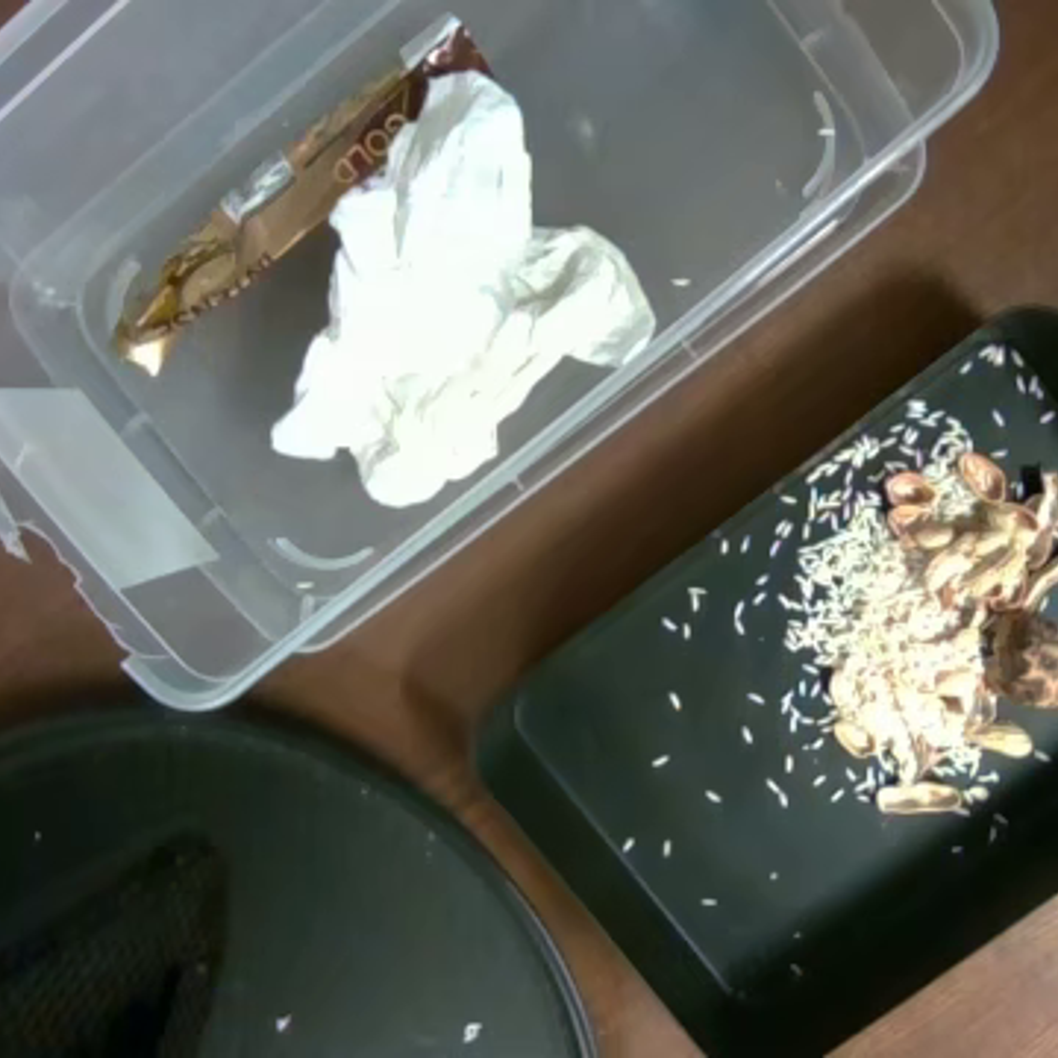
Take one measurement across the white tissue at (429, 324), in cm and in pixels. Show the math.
Physical size ~ 9.0 cm
Edge pixels: (341, 201), (499, 420)
Apparent size = sqrt((499 - 341)**2 + (420 - 201)**2) = 270 px
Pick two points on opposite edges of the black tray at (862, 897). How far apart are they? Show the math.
Physical size ~ 19.2 cm
Edge pixels: (747, 506), (1036, 903)
Apparent size = sqrt((1036 - 747)**2 + (903 - 506)**2) = 491 px
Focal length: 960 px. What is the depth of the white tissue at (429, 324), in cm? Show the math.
Depth = focal length * physical size / apparent size = 960 * 9.0 / 270 = 32.0 cm
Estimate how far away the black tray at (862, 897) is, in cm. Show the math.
Depth = focal length * physical size / apparent size = 960 * 19.2 / 491 = 37.5 cm
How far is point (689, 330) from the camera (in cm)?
34.8
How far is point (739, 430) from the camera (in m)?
0.378
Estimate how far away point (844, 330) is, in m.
0.374
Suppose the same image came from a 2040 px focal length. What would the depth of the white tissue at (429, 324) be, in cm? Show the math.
Depth = focal length * physical size / apparent size = 2040 * 9.0 / 270 = 68.0 cm
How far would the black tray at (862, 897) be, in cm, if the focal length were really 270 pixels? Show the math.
Depth = focal length * physical size / apparent size = 270 * 19.2 / 491 = 10.6 cm
